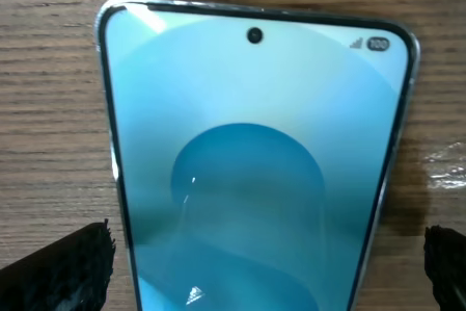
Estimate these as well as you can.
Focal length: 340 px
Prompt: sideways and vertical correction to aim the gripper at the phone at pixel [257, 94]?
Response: 0.3 cm left, 4.4 cm up

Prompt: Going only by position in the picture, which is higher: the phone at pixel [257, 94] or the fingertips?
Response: the phone at pixel [257, 94]

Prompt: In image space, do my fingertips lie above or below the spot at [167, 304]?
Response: above

